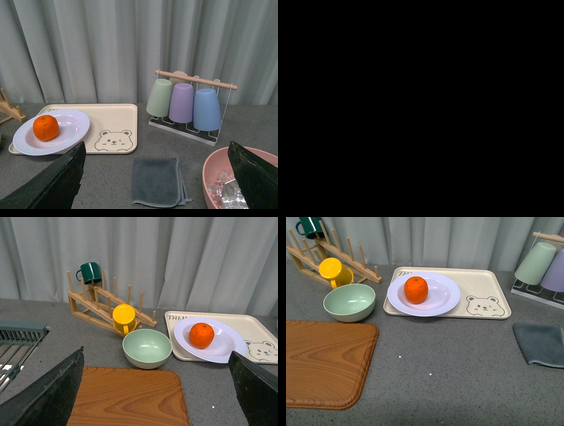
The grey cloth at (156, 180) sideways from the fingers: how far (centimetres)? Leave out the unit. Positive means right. +3.3
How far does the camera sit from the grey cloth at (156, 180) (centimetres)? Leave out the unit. 40.9
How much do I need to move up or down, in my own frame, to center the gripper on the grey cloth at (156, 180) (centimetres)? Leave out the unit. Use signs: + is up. -28.6
